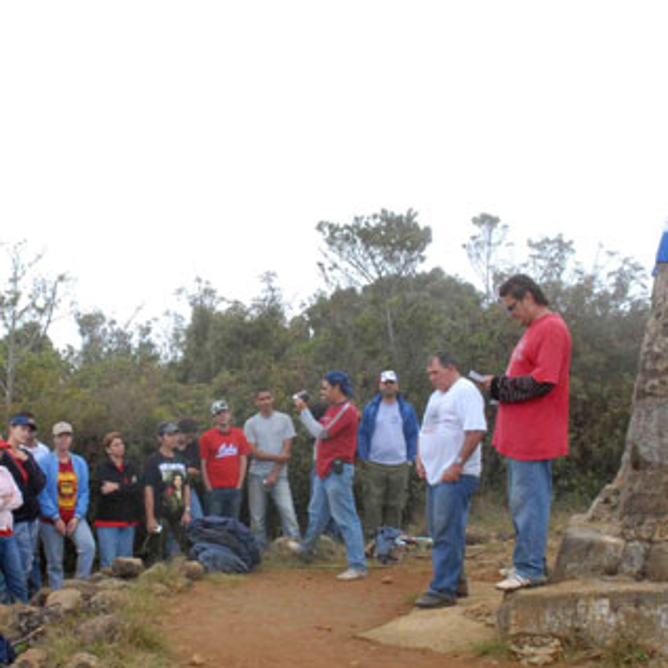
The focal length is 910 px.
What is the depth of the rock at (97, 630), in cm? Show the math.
Edges: (77, 630), (120, 626)
Real span ~ 27.5 cm
Apparent span = sqrt((120 - 77)**2 + (630 - 626)**2) = 43 px
Distance = focal length * real span / apparent span = 910 * 27.5 / 43 = 582.0 cm
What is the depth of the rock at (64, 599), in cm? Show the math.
Edges: (44, 604), (83, 597)
Real span ~ 29.1 cm
Apparent span = sqrt((83 - 44)**2 + (604 - 597)**2) = 40 px
Distance = focal length * real span / apparent span = 910 * 29.1 / 40 = 662.0 cm
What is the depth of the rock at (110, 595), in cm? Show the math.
Edges: (89, 596), (127, 596)
Real span ~ 28.0 cm
Apparent span = 127 - 89 = 38 px
Distance = focal length * real span / apparent span = 910 * 28.0 / 38 = 670.5 cm
